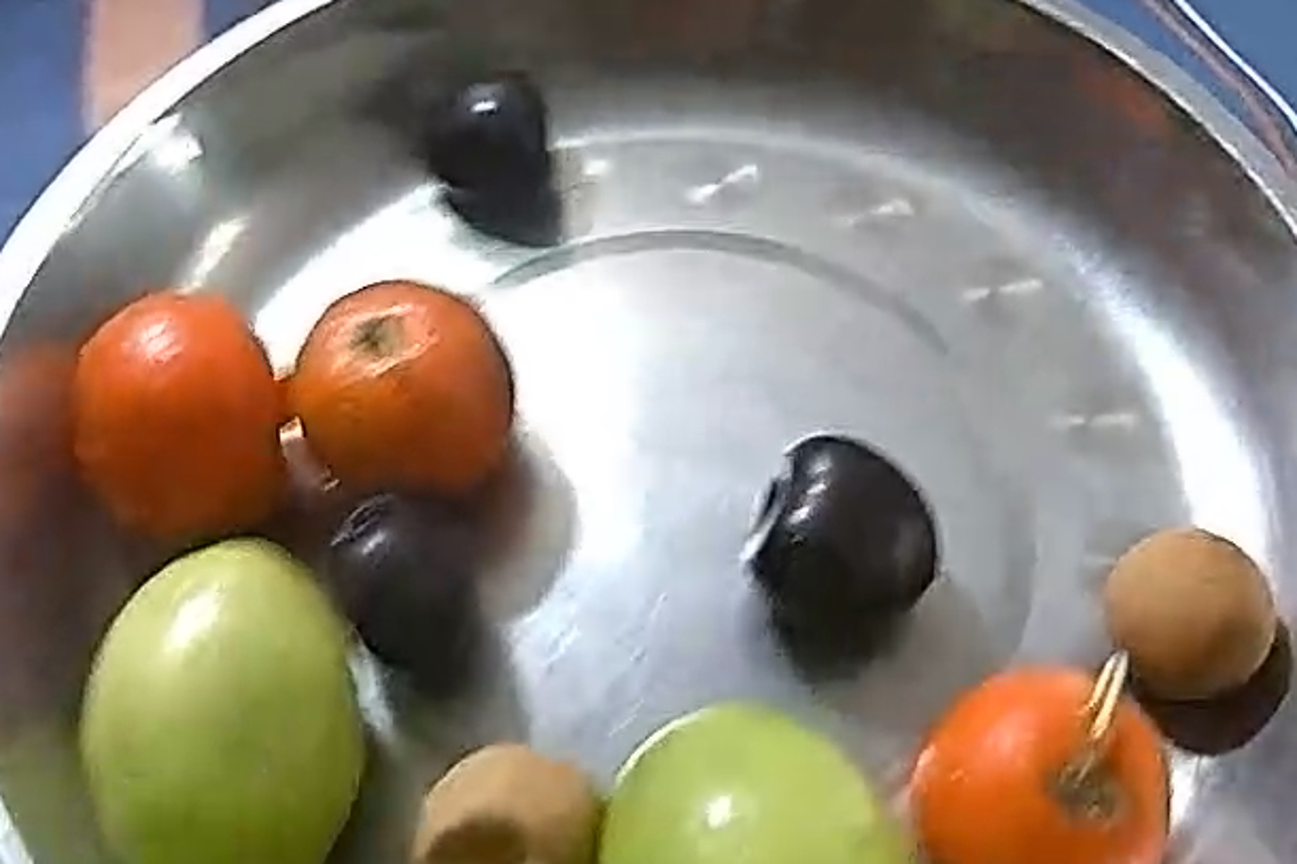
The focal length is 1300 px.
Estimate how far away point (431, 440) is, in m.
0.20
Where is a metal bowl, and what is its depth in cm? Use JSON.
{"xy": [879, 194], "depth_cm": 23.4}
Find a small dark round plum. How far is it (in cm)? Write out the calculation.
Pixel: (843, 548)
Edge pixels: (792, 448), (886, 626)
Apparent size = √((886 - 792)² + (626 - 448)²) = 201 px
Actual size ≈ 3.0 cm
Depth = focal length × actual size / apparent size = 1300 × 3.0 / 201 = 19.4 cm
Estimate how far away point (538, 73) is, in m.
0.25
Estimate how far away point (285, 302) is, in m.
0.24
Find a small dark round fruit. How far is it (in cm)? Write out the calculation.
Pixel: (395, 559)
Edge pixels: (391, 498), (409, 679)
Apparent size = √((409 - 391)² + (679 - 498)²) = 182 px
Actual size ≈ 2.8 cm
Depth = focal length × actual size / apparent size = 1300 × 2.8 / 182 = 20.0 cm
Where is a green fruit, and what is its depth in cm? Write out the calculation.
Pixel: (219, 693)
Edge pixels: (82, 768), (357, 713)
Apparent size = √((357 - 82)² + (768 - 713)²) = 280 px
Actual size ≈ 3.8 cm
Depth = focal length × actual size / apparent size = 1300 × 3.8 / 280 = 17.6 cm
